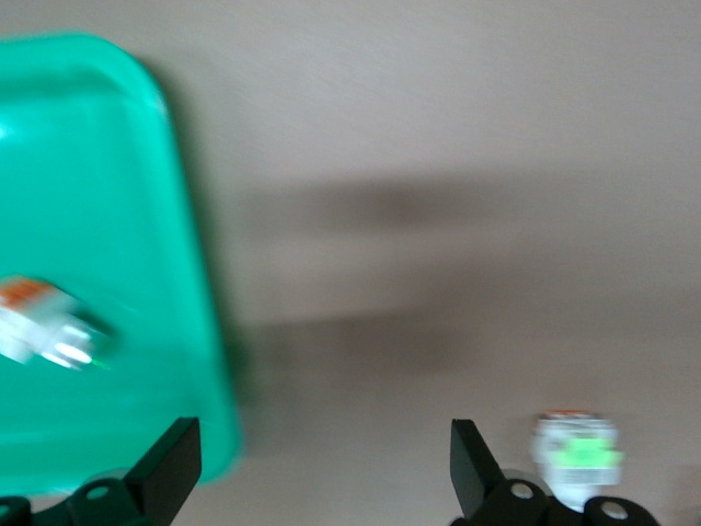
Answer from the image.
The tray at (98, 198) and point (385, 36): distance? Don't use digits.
Nineteen centimetres.

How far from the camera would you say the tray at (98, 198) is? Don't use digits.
Twenty-five centimetres.

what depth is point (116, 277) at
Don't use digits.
Twenty-seven centimetres.

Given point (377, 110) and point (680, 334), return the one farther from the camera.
Point (680, 334).

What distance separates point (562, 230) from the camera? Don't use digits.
Twenty-five centimetres.

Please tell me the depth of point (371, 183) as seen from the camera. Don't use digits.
Twenty-four centimetres.

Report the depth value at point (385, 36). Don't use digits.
Twenty-two centimetres.

